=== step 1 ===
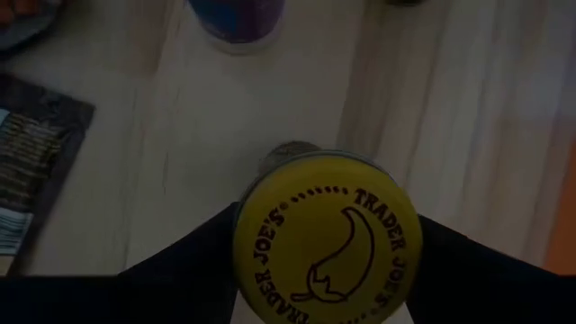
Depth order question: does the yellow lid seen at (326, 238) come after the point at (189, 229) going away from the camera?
No
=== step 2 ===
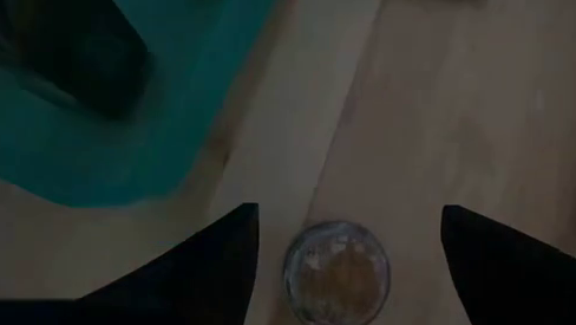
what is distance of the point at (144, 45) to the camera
I'd say 19.1 centimeters.
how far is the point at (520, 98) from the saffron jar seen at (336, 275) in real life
approx 15.1 centimeters
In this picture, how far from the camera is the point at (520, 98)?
That's 19.9 centimeters.
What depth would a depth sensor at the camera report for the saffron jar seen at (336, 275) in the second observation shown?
That's 12.7 centimeters.
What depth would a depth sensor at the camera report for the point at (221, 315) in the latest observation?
Roughly 7.8 centimeters from the viewpoint.
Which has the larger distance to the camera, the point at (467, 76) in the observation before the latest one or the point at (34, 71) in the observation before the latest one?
It would be the point at (467, 76) in the observation before the latest one.
